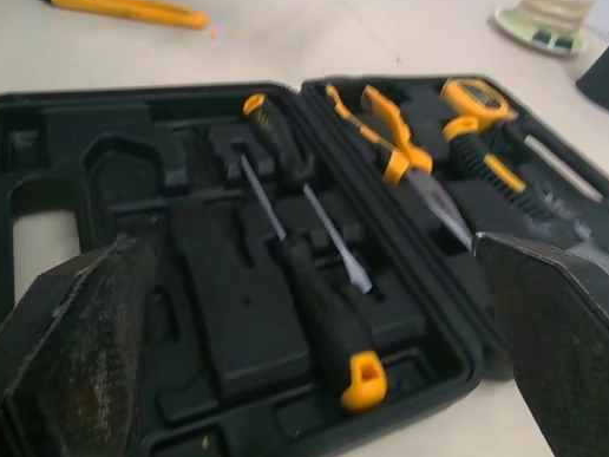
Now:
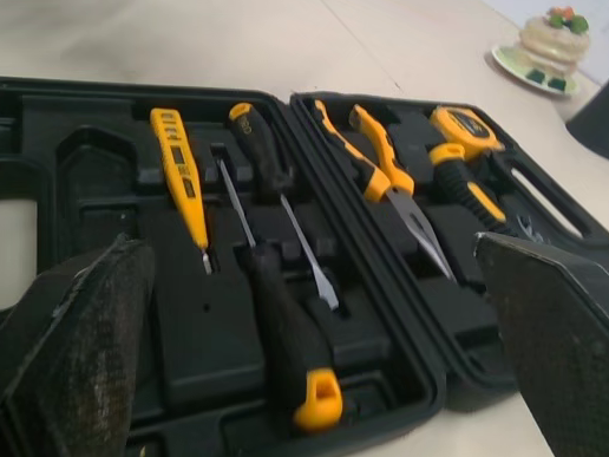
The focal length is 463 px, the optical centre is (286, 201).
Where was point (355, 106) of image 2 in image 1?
[366, 88]
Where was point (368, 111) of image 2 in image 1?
[379, 91]
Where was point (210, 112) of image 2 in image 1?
[226, 107]
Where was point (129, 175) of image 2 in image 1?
[155, 178]
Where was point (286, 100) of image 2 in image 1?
[297, 89]
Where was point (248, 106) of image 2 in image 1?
[262, 98]
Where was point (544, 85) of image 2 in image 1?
[551, 45]
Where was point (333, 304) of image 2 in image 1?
[365, 288]
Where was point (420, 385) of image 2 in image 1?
[457, 359]
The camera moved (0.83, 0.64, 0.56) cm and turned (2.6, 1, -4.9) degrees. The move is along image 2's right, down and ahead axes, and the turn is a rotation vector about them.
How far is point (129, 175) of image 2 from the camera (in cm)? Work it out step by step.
Match in image 1: (155, 178)
Lens distortion: small
Corrected for the turn = (155, 178) rotated by (-2.6, -1, 4.9) degrees = (148, 187)
Disparity in x = 148 - 129 = 19 px
Pixels from centre = 148 - 286 = -138 px
Depth = (focal length * move right - pixels from centre * move ahead) / disparity = (463 * 0.83 - (-138) * 0.56) / 19 = (384.29 - (-77.28)) / 19 = 461.57 / 19 = 24.3 cm
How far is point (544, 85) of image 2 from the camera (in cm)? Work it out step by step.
Match in image 1: (551, 45)
Lens distortion: small
Corrected for the turn = (551, 45) rotated by (-2.6, -1, 4.9) degrees = (548, 92)
Disparity in y = 92 - 85 = 7 px, too small to triangulate
Depth by eye: about 53.9 cm
